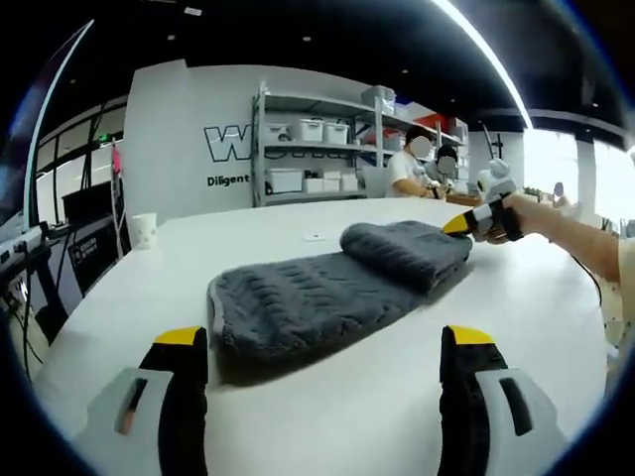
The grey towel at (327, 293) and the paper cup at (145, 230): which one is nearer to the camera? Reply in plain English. The grey towel.
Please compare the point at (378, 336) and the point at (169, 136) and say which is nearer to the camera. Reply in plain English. Pretty sure it's the point at (378, 336).
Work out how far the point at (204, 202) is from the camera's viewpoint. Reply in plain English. I'd estimate 2.25 m.
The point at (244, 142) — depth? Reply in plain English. That's 2.31 m.
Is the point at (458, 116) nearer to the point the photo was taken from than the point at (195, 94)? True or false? False.
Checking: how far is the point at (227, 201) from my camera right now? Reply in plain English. The point at (227, 201) sits about 2.40 m away.
